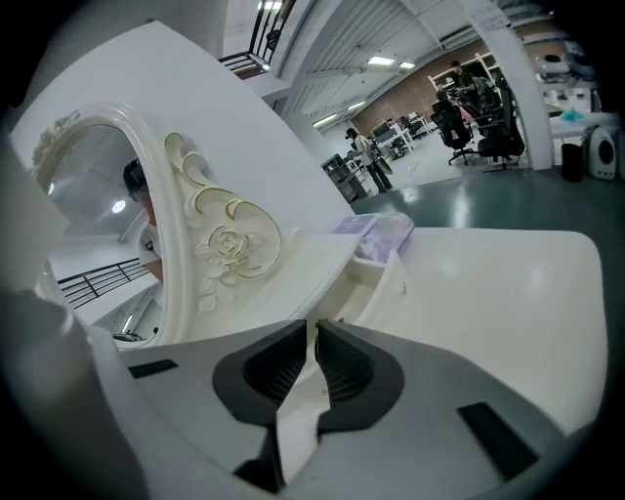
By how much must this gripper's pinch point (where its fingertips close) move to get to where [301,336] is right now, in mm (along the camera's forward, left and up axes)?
(-11, 0, -9)

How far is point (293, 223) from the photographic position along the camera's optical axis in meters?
0.291

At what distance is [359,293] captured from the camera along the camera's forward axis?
20.7 centimetres

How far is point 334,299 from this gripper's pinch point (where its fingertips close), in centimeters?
11.8

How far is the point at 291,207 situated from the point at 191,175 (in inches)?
7.62

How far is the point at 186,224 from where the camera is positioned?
0.194 metres

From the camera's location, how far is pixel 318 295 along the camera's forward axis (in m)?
0.158

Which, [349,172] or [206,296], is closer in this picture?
[206,296]

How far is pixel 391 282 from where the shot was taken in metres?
0.129

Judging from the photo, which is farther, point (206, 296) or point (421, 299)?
point (206, 296)

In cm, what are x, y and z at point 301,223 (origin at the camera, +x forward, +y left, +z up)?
(30.2, 2.1, 5.2)

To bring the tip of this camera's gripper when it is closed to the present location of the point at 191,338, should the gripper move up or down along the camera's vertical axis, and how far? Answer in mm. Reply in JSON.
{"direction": "down", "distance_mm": 119}

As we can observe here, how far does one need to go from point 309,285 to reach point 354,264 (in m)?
0.064

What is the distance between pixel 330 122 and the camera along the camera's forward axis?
144.58 inches

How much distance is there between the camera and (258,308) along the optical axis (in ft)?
0.735

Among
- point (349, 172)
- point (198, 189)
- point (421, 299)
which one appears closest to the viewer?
point (421, 299)

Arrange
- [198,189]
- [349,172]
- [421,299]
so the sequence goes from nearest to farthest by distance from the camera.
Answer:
[421,299]
[198,189]
[349,172]

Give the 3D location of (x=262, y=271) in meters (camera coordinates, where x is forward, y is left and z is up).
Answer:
(0.257, 0.089, -0.043)

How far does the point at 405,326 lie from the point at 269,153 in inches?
14.75

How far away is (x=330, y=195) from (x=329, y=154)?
3935 millimetres

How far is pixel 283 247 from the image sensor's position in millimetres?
269

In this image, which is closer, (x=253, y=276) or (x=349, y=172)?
(x=253, y=276)

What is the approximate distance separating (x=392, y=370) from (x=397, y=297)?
3.99 inches

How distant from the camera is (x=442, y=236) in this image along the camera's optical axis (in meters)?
0.187

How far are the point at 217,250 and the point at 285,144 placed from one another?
27.3cm

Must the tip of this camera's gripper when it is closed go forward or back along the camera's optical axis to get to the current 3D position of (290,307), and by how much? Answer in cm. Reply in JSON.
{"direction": "forward", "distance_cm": 5.9}

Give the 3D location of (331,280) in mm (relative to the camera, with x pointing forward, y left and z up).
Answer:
(164, -23, -37)
